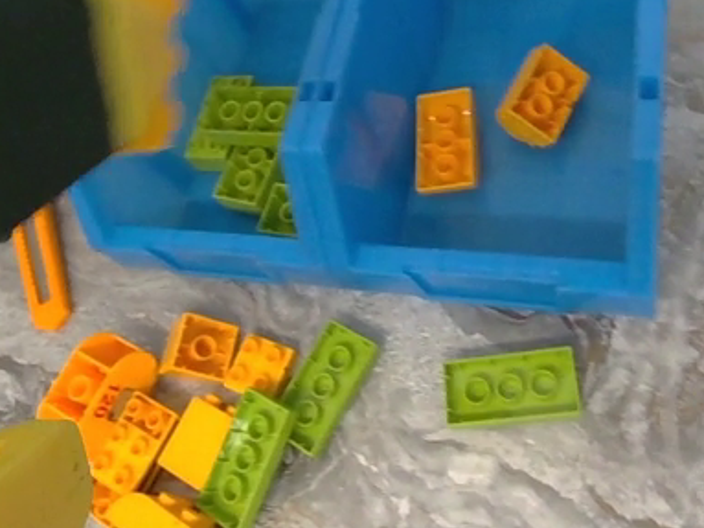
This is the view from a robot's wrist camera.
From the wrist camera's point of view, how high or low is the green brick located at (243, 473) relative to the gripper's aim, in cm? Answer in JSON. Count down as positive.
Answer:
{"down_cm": 21.8}
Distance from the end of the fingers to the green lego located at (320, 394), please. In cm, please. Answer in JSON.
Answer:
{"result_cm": 29.4}
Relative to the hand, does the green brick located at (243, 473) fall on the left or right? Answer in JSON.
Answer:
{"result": "left"}
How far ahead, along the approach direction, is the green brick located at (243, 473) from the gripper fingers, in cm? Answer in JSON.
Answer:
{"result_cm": 19.3}
